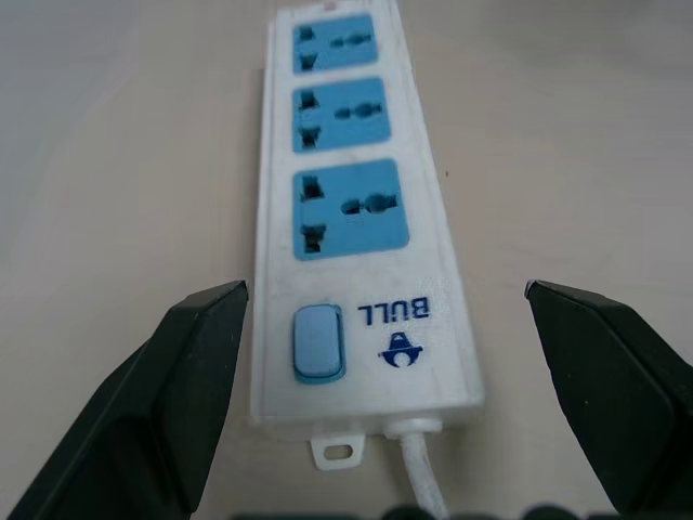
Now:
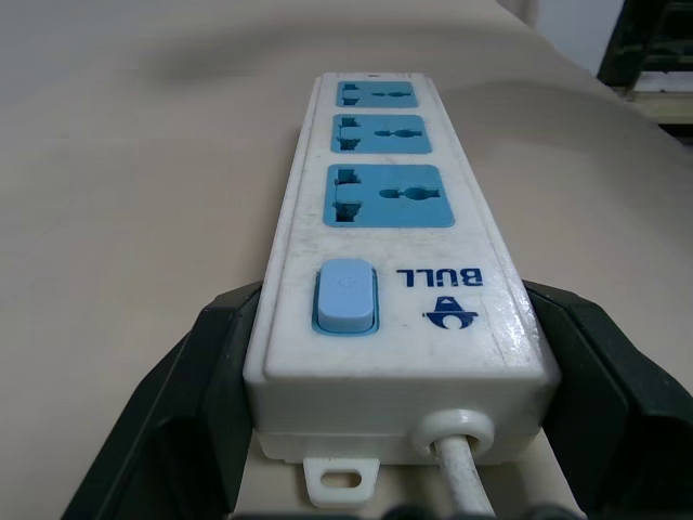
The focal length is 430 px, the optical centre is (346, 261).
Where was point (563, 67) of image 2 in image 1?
out of view
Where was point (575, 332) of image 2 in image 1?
on the gripper
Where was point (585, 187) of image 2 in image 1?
out of view
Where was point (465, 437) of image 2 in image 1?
on the gripper
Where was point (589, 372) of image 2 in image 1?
on the gripper
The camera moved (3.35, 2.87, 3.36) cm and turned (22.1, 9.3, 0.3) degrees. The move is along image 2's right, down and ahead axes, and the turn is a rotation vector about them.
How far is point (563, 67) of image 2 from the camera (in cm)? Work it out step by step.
Match in image 1: out of view, so can't triangulate
Depth by eye ≈ 29.1 cm
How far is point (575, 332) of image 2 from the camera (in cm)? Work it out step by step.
Match in image 1: it moves with the camera, so can't triangulate
Depth by eye ≈ 7.1 cm
